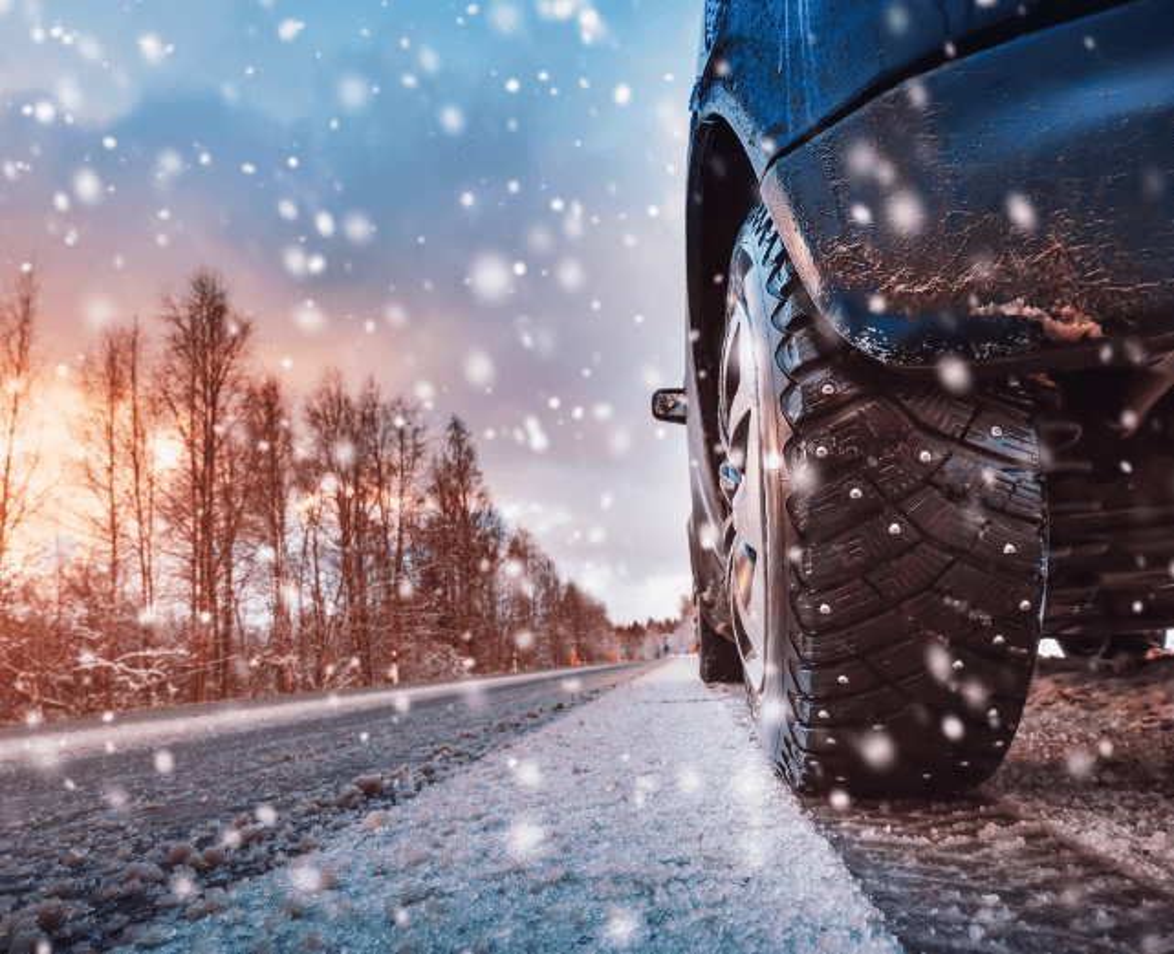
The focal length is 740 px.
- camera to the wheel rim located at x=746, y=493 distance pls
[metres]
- 0.748 m
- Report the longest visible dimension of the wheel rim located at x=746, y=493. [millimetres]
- 410 mm
